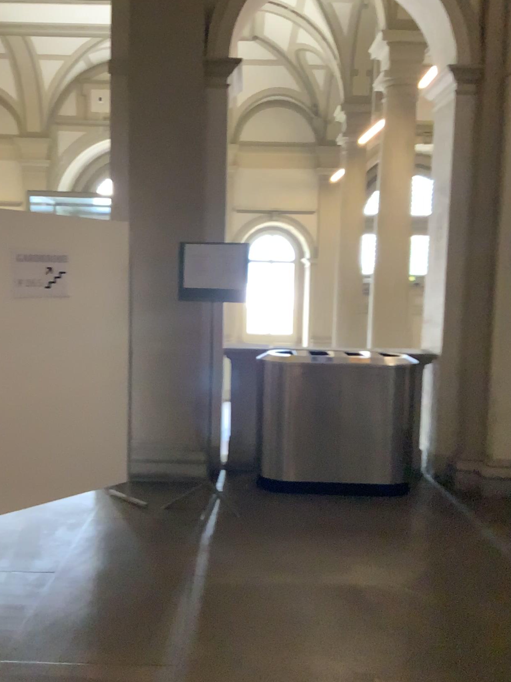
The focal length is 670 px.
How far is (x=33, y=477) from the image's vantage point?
13.5ft

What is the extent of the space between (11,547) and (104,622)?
105 cm

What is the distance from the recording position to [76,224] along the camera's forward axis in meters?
4.24

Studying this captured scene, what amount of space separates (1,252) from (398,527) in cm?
296

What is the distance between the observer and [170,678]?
2.60 metres

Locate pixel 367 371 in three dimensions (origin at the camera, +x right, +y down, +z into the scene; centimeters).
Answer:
(82, 22, 489)

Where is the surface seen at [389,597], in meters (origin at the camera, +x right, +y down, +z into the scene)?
(0.66, 1.27, 3.32)

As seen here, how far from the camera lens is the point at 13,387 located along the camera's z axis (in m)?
3.95

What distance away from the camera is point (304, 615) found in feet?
10.2

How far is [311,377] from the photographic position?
4.87m

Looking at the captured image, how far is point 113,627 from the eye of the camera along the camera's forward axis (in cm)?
296

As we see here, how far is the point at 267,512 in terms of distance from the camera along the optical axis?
448 cm

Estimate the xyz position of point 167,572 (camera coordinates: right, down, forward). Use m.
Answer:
(-0.47, 1.22, 3.53)

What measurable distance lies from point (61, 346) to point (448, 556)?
2.65 metres

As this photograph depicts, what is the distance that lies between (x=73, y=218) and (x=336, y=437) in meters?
2.40

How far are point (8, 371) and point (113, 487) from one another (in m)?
1.26

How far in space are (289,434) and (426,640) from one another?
2.10 meters

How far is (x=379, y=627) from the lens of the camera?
3028 millimetres
